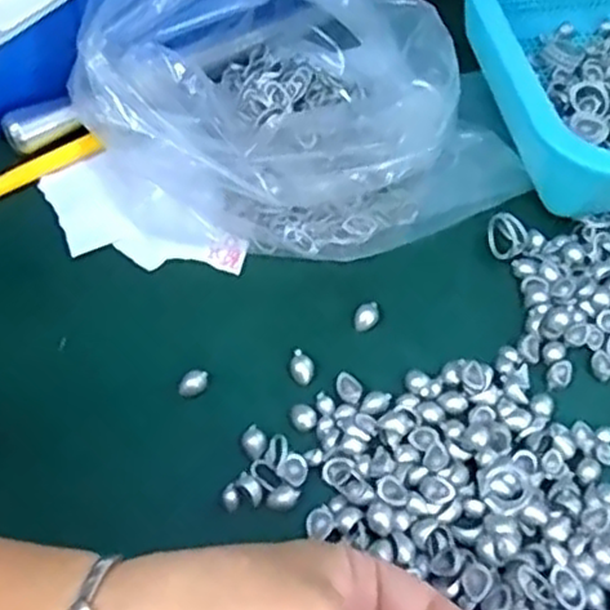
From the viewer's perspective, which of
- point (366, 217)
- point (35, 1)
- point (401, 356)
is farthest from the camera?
point (366, 217)

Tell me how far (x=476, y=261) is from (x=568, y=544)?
0.132m

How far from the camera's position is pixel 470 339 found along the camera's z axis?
0.352 metres

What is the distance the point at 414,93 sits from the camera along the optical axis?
37.4 cm

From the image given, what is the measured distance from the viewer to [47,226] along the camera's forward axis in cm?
37.2

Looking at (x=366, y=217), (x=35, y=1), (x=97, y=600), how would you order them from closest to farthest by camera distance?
(x=97, y=600) → (x=35, y=1) → (x=366, y=217)

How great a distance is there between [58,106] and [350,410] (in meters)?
0.206

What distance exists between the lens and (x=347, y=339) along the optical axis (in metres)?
0.350

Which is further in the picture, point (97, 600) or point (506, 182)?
point (506, 182)

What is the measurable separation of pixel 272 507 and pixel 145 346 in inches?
3.61

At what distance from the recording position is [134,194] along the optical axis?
0.368 metres

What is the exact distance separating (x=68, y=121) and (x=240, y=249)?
107mm

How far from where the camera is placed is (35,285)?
363mm

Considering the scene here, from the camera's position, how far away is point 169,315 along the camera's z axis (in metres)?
0.357

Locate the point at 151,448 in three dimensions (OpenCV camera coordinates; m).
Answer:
(-0.062, 0.058, 0.328)

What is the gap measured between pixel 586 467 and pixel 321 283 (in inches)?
5.29

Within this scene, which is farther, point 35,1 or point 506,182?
point 506,182

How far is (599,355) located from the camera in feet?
1.148

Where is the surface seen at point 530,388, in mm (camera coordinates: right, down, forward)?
(95, 35, 342)

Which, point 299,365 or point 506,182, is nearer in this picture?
point 299,365

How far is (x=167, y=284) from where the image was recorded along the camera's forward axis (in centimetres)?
36.4

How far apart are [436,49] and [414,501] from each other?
19.8 cm

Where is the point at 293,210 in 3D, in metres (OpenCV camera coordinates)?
(-0.005, -0.044, 0.376)
